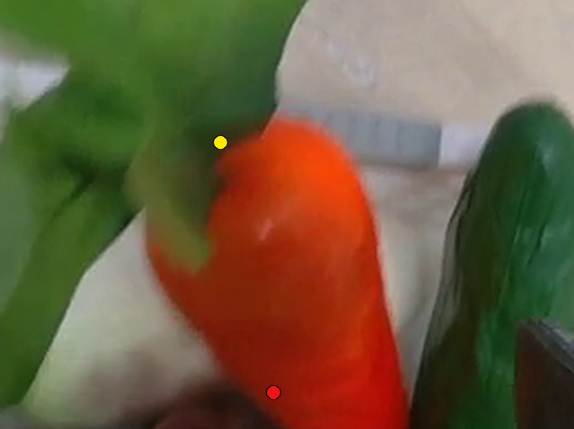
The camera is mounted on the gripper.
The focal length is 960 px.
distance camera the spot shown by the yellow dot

16.2 cm.

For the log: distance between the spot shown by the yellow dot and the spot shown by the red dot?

7.4 cm.

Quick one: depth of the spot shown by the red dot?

21.5 cm.

